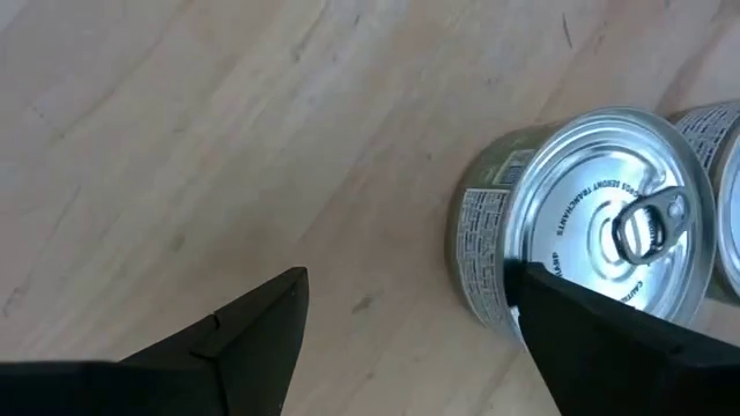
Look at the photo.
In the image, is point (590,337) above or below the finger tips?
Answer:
Below.
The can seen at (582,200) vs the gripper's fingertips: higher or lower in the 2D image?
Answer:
Higher.
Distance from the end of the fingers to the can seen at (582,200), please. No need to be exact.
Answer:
Approx. 6 centimetres.
